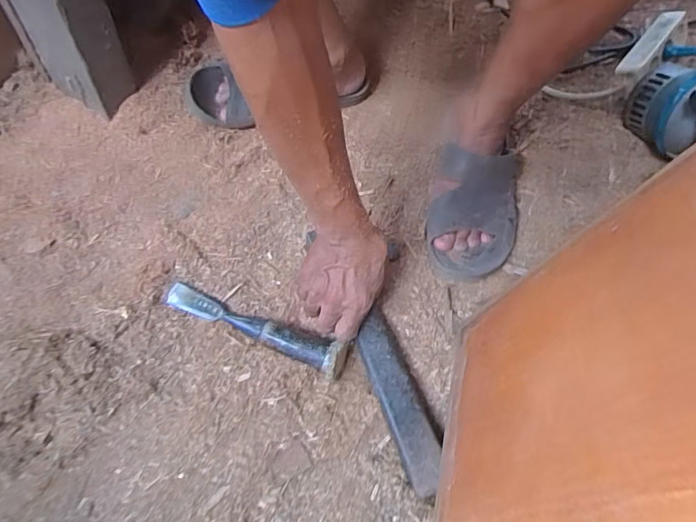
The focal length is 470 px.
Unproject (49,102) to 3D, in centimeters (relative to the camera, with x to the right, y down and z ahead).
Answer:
(-42.6, -22.6, 67.8)

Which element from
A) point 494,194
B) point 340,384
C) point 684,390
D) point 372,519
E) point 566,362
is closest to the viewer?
point 684,390

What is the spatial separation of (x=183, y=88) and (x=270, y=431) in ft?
1.595

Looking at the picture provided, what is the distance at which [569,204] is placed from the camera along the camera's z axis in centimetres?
64.3

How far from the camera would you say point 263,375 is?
0.540 metres

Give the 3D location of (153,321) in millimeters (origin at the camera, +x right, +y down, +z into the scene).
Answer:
(-231, 72, 564)

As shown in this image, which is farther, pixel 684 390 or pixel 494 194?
pixel 494 194

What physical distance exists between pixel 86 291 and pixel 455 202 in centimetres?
46.7

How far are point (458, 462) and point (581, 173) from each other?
448 mm

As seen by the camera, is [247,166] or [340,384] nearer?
[340,384]

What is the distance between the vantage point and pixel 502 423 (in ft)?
1.270

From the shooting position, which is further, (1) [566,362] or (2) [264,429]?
(2) [264,429]

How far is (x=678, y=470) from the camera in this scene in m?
0.240

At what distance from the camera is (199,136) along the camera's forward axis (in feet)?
2.163

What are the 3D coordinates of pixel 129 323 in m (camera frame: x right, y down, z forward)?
(-0.258, 0.074, 0.560)

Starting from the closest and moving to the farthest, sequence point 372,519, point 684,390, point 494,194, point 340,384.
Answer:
point 684,390 → point 372,519 → point 340,384 → point 494,194

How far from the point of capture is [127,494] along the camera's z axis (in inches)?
19.28

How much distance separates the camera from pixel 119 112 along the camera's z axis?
25.23 inches

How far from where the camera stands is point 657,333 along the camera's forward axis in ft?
0.947

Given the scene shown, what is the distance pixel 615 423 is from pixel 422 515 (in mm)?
257

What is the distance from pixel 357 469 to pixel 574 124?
0.588 metres

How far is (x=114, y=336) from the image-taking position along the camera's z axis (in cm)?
55.1

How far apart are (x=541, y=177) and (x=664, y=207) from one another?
355 millimetres
